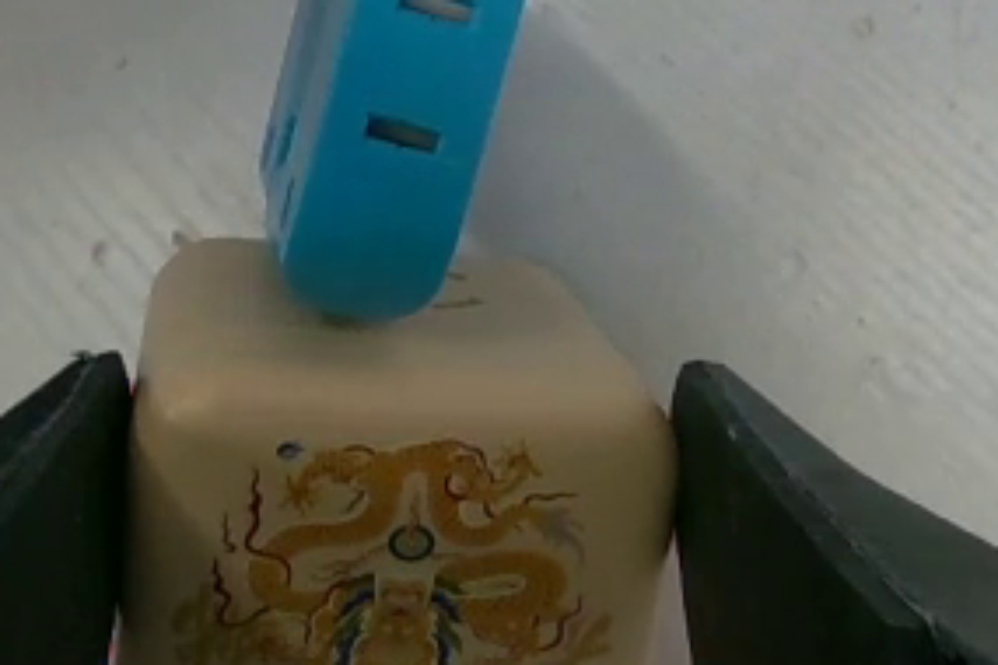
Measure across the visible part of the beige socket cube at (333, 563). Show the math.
Actual size ≈ 5.2 cm
Edge pixels: (127, 546), (654, 590)
Apparent size = sqrt((654 - 127)^2 + (590 - 546)^2) = 529 px
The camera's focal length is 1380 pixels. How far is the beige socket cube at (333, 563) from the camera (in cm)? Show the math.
Depth = focal length * actual size / apparent size = 1380 * 5.2 / 529 = 13.6 cm
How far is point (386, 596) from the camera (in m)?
0.134
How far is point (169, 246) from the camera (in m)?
0.233
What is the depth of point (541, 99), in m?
0.221
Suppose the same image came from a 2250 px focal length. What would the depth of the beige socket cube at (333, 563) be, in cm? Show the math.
Depth = focal length * actual size / apparent size = 2250 * 5.2 / 529 = 22.1 cm
